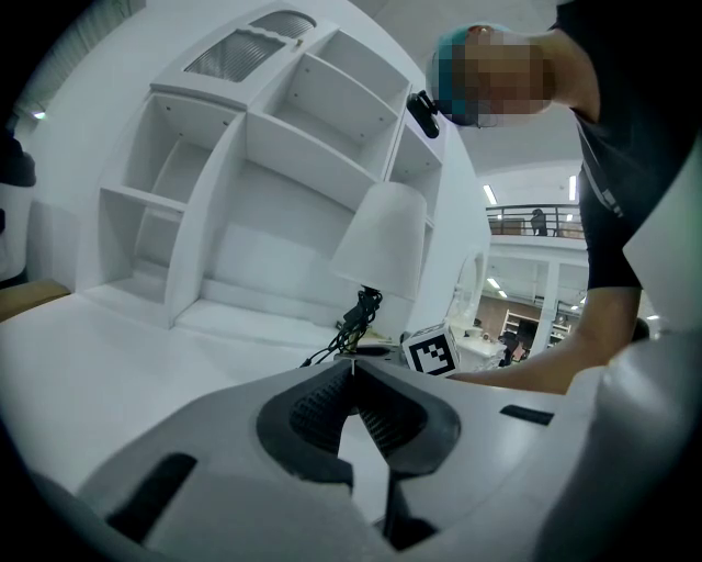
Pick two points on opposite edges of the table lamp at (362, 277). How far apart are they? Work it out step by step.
Physical span: about 12.8 cm
Edge pixels: (331, 269), (415, 292)
Apparent span = sqrt((415 - 331)^2 + (292 - 269)^2) = 87 px
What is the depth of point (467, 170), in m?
1.203
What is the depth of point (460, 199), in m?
1.120
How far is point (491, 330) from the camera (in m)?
5.297
